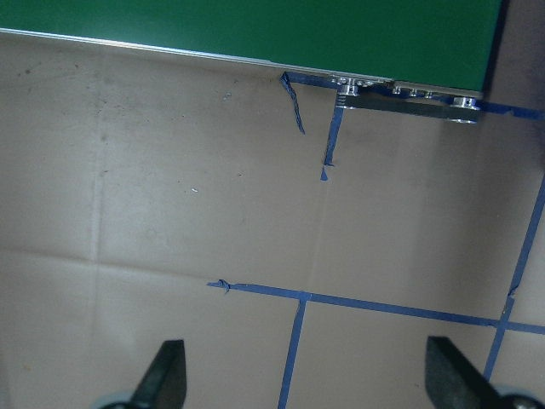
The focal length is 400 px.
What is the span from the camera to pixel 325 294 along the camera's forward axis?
0.460 metres

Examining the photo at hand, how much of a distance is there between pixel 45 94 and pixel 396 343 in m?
0.482

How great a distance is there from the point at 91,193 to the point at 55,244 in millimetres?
76

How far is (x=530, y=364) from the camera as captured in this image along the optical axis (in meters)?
0.475

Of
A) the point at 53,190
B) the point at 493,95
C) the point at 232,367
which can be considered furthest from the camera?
the point at 232,367

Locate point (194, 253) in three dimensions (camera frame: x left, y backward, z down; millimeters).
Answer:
(91, -452, 56)

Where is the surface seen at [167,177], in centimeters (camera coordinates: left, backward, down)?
(11.7, -43.4, -2.9)

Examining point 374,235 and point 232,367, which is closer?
point 374,235

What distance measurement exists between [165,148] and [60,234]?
0.520 feet

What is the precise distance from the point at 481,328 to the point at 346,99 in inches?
12.48

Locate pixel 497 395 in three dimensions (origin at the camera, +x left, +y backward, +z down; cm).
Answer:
(-6.3, -11.1, 5.4)

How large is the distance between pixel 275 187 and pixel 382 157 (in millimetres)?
120

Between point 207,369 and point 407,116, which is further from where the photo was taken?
point 207,369

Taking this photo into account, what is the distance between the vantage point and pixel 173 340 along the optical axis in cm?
47.5

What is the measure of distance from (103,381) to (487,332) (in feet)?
1.538

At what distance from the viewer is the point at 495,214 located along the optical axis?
1.433 ft

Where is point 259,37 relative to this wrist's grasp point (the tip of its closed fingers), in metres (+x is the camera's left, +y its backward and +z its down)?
(0.024, -0.174, -0.198)

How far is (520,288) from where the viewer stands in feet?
1.492

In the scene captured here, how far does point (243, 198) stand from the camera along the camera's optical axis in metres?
0.437

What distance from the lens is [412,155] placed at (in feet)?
1.393

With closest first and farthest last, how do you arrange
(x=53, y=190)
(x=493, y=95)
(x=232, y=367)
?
1. (x=493, y=95)
2. (x=53, y=190)
3. (x=232, y=367)

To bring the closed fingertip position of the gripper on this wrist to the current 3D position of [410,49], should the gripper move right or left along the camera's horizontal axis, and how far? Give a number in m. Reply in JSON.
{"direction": "right", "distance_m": 0.104}

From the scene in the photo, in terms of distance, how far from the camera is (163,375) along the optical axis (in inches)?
4.72

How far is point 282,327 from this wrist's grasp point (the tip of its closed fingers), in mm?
322

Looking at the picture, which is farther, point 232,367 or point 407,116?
point 232,367

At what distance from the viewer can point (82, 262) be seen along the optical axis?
0.456 m

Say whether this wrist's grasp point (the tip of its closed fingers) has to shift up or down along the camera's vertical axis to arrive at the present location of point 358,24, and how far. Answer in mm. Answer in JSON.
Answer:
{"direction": "up", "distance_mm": 209}
